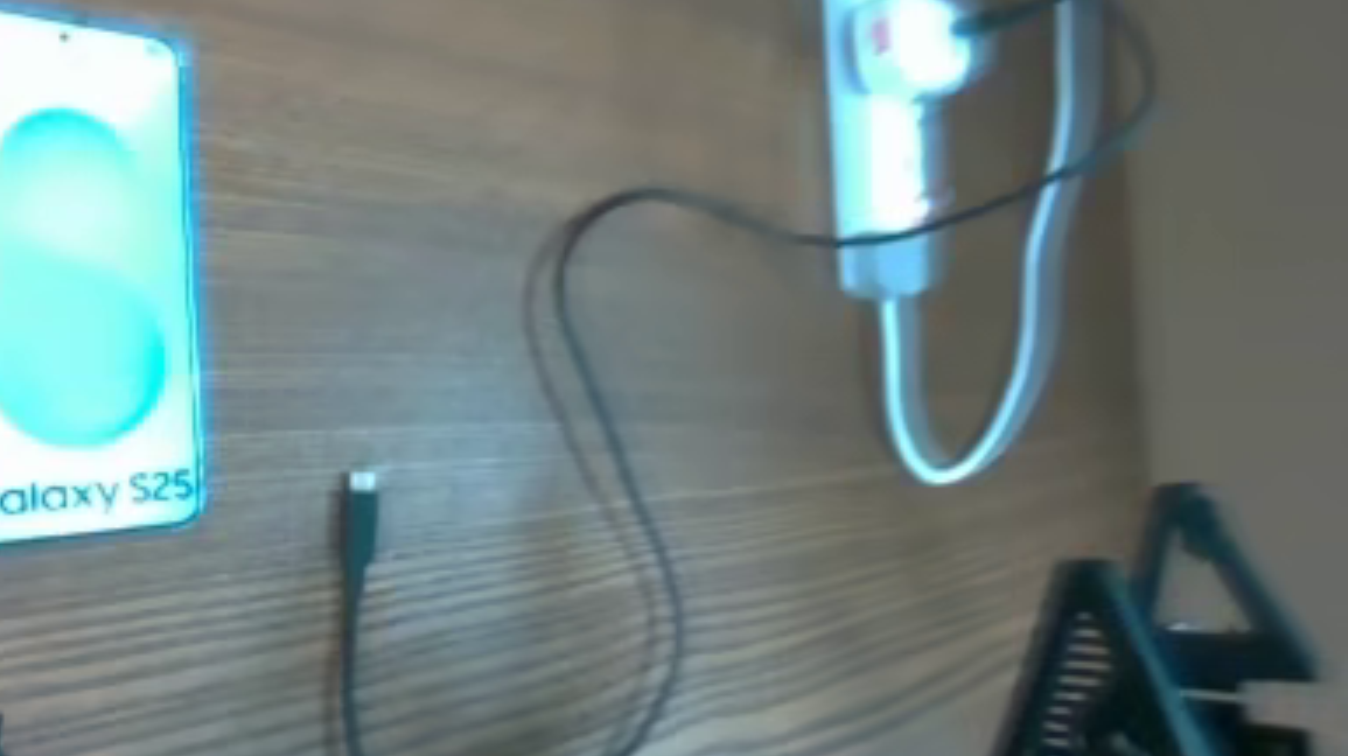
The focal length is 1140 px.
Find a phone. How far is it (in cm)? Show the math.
Pixel: (61, 176)
Endpoints: (56, 15), (74, 533)
Apparent span = √((74 - 56)² + (533 - 15)²) = 518 px
Physical span ≈ 14.5 cm
Distance from the camera = focal length × physical span / apparent span = 1140 × 14.5 / 518 = 31.9 cm
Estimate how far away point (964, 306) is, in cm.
68.9
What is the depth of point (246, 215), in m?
0.361
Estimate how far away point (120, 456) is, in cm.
32.6
